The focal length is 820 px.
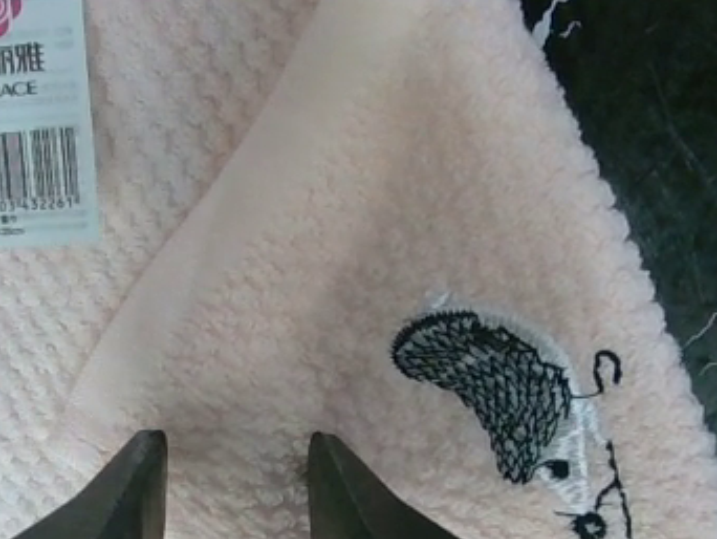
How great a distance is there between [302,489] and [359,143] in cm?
6.4

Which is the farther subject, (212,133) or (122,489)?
(212,133)

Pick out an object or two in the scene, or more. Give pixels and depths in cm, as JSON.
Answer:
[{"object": "white barcode label", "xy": [1, 87], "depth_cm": 14.4}, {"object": "embroidered hedgehog", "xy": [510, 401], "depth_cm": 14.7}]

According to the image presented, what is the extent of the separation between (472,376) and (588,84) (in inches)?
2.02

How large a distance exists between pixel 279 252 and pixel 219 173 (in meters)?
0.02

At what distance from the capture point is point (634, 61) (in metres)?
0.14

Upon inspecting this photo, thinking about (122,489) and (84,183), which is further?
(84,183)

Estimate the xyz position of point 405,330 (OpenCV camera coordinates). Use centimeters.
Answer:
(0.8, 1.1, 14.7)

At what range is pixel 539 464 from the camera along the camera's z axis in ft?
0.49

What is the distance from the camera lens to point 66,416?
0.15 m

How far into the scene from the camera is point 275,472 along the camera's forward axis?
0.15m

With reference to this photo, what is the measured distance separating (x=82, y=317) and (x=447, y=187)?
71 millimetres

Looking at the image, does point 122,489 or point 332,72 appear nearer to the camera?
point 122,489

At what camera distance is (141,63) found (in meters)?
0.14

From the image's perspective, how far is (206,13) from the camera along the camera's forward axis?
141 millimetres

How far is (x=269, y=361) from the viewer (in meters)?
0.15

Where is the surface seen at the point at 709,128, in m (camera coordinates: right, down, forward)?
(0.055, -0.022, 0.140)

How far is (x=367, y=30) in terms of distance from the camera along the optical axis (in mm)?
140
